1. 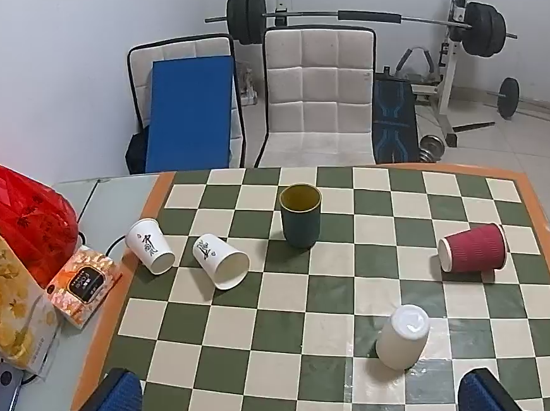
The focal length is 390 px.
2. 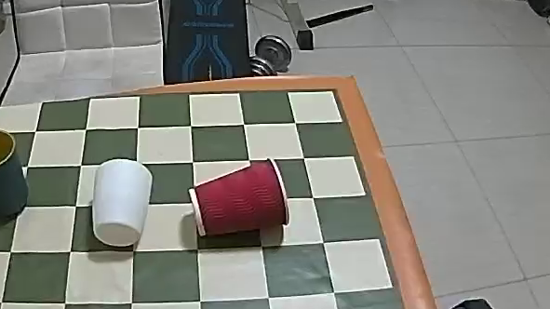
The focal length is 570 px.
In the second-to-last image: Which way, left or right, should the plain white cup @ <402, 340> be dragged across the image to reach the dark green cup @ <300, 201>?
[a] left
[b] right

a

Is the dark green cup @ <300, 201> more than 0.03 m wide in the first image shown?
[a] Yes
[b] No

a

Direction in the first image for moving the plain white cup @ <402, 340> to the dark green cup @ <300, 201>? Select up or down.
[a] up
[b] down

a

